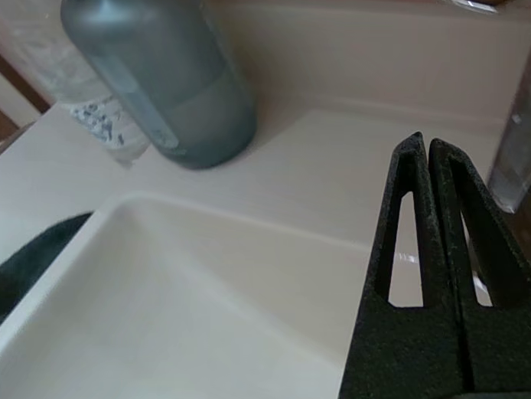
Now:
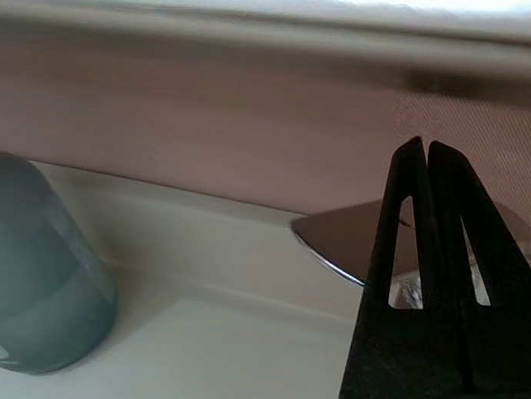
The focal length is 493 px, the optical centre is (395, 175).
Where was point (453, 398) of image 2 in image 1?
on the gripper
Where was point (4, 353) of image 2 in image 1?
[175, 141]
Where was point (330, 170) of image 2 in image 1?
out of view
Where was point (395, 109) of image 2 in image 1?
out of view
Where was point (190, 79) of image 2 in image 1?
out of view
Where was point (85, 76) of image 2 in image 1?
out of view
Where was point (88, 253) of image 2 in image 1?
[231, 57]
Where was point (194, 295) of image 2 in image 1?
[321, 108]
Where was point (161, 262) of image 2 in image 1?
[290, 78]
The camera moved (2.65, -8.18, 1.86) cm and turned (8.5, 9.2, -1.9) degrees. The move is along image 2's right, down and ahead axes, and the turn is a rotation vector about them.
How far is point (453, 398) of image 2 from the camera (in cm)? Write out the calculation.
Same point in image 1: it moves with the camera, so can't triangulate
Estimated depth ≈ 6.6 cm
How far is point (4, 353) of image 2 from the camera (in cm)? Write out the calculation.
Same point in image 1: (175, 141)
Lens distortion: small
Without the rotation = (175, 141) rotated by (-8.5, -9.2, 1.9) degrees = (72, 205)
Disparity in y = 205 − 353 = -148 px
Pixels from centre = 205 − 175 = 30 px
Depth = (focal length × move down − pixels from centre × move ahead) ÷ disparity = (493 × (-8.18) − 30 × 1.86) ÷ (-148) = (-4032.74 − 55.8) ÷ (-148) = -4088.54 ÷ (-148) = 27.6 cm
